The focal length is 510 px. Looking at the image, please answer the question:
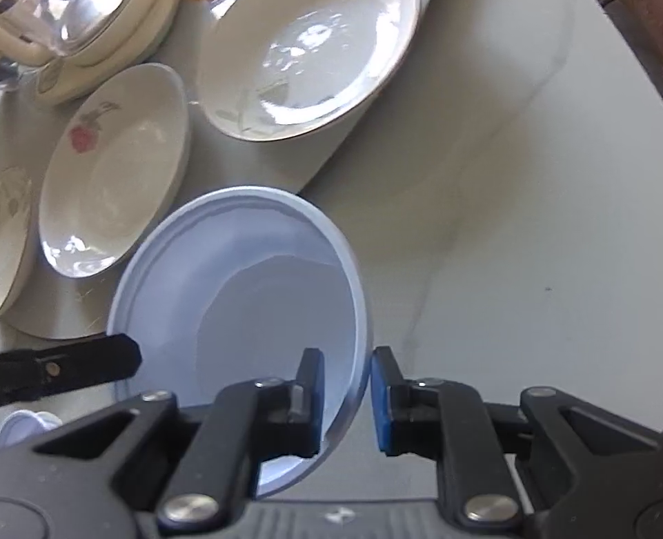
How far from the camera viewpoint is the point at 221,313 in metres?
0.189

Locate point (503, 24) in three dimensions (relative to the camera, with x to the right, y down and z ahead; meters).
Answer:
(0.124, -0.175, 0.323)

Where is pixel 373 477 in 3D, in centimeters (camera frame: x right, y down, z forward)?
(2.5, 12.5, 28.9)

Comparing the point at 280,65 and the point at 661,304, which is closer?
the point at 661,304

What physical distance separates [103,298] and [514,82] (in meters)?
0.365

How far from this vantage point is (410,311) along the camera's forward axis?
12.10 inches

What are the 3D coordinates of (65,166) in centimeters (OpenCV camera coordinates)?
(-26.1, -9.7, 44.7)

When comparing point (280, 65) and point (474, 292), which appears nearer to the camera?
point (474, 292)

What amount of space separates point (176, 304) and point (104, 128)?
0.340 metres

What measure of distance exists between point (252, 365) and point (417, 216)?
17.5 cm

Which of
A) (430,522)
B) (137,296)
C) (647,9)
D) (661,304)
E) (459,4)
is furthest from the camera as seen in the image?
(647,9)

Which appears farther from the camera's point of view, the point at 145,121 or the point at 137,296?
the point at 145,121

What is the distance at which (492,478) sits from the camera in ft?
0.213

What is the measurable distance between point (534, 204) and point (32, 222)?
441 mm

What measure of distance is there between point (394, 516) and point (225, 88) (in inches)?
14.31

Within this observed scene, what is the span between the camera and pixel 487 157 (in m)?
0.308

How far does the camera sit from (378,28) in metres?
0.330

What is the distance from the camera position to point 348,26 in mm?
352

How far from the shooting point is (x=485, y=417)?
85 millimetres

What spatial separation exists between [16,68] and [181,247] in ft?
2.109

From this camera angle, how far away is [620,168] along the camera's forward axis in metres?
0.268

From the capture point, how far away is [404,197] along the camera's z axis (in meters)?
0.326

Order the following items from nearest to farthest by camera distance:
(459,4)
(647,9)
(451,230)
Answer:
(451,230)
(459,4)
(647,9)
